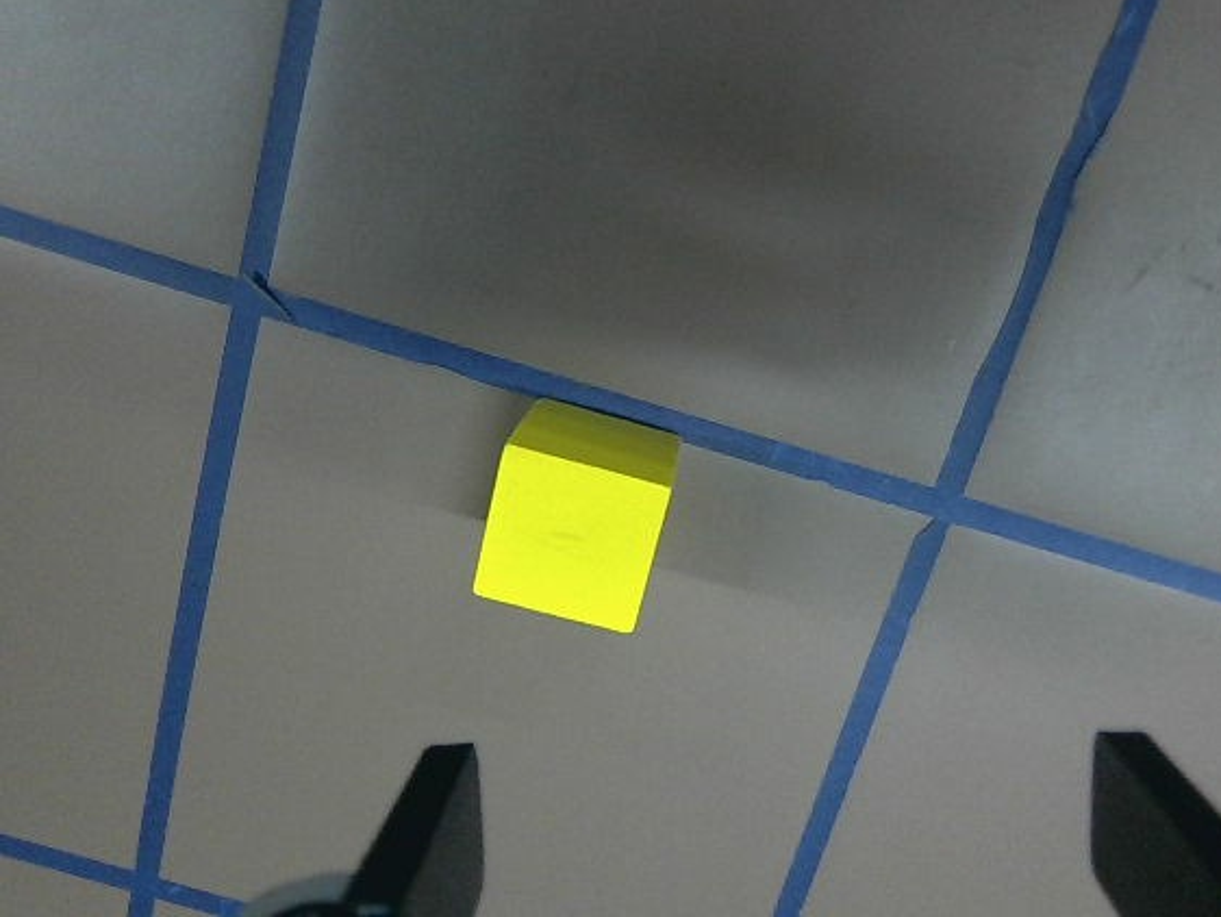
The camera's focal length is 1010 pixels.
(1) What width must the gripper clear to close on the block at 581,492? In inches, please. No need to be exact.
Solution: Close to 2in.
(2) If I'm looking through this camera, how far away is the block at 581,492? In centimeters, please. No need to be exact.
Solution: Somewhere near 27cm.
